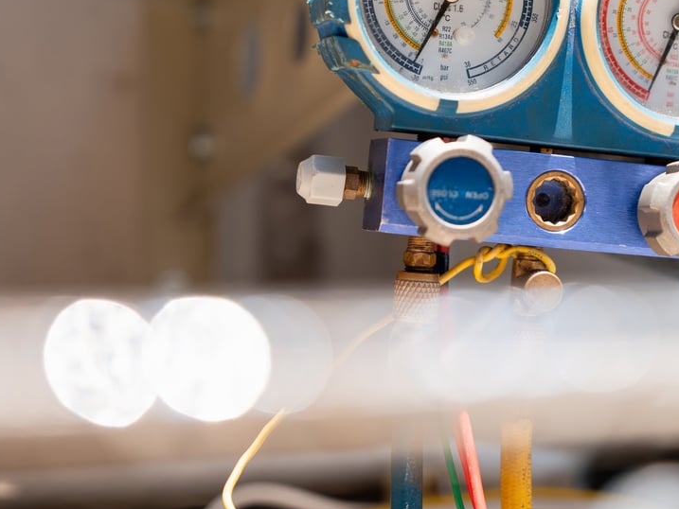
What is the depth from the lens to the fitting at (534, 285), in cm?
65.8
